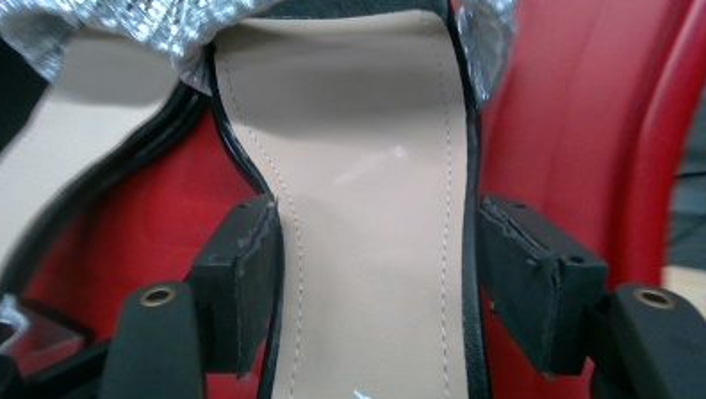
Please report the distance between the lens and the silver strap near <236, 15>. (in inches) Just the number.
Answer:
4.2
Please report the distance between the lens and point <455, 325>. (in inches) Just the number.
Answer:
3.0
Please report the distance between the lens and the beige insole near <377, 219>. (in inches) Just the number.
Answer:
3.4
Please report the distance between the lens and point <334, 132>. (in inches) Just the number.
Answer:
3.8
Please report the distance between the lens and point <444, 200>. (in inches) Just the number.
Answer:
3.4
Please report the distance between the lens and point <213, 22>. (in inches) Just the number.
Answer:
4.3
